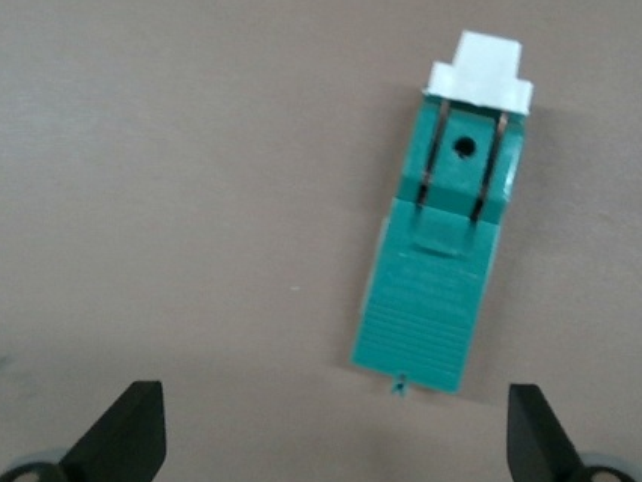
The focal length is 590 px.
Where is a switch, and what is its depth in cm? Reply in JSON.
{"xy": [448, 250], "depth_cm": 22.7}
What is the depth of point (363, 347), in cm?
22.6
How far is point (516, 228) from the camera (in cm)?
25.8
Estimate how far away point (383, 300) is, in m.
0.23
